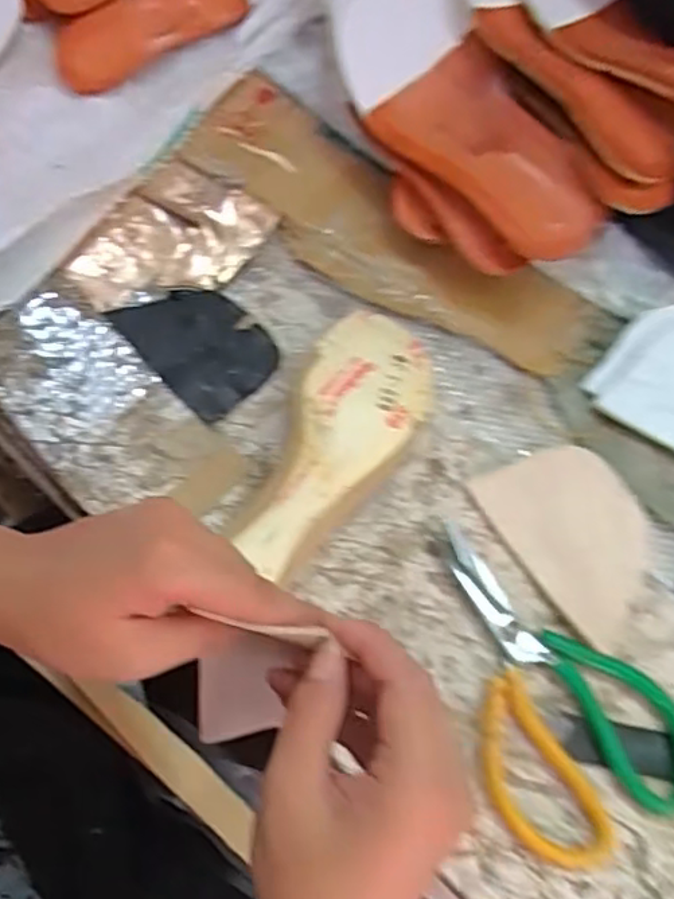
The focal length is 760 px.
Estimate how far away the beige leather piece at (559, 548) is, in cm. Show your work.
Endpoints: (480, 473), (615, 651)
Real size ≈ 13.6 cm
Apparent size = √((615 − 480)² + (651 − 473)²) = 223 px
Distance from the camera = focal length × real size ÷ apparent size = 760 × 13.6 ÷ 223 = 46.3 cm
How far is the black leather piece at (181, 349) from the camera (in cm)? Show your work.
Endpoints: (117, 309), (223, 420)
Real size ≈ 10.6 cm
Apparent size = √((223 − 117)² + (420 − 309)²) = 153 px
Distance from the camera = focal length × real size ÷ apparent size = 760 × 10.6 ÷ 153 = 52.7 cm
